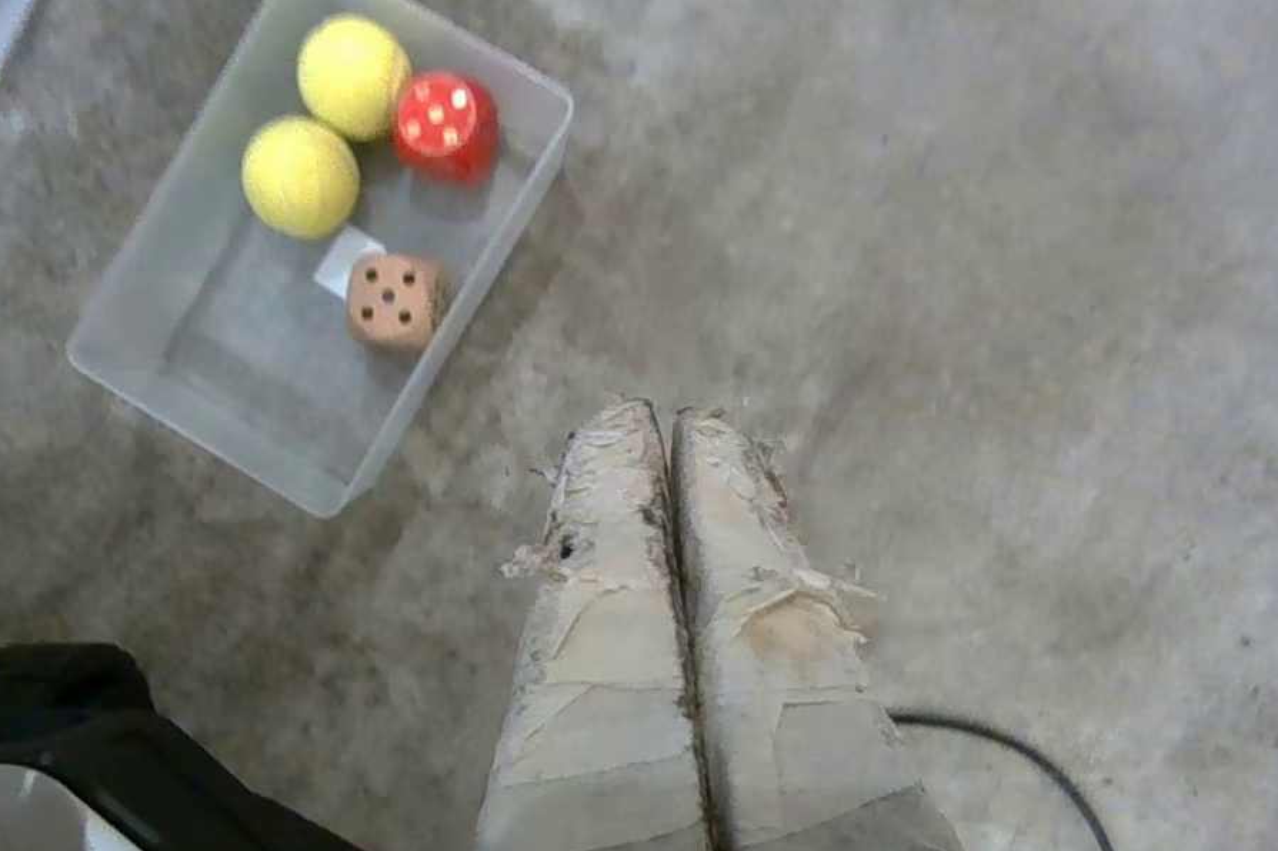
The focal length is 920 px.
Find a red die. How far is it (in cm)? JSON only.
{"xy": [444, 123], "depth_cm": 51.7}
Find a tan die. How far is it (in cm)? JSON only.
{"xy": [396, 300], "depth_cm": 52.1}
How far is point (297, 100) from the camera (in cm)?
55.2
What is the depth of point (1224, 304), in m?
0.55
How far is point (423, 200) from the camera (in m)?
0.57
